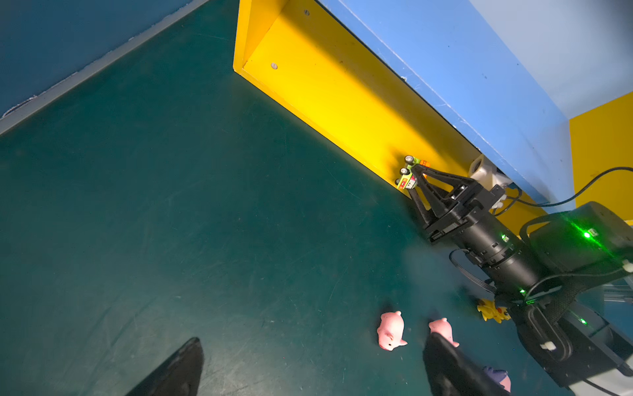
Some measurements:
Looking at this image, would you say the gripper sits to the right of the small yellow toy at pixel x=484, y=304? no
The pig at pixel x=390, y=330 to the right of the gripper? yes
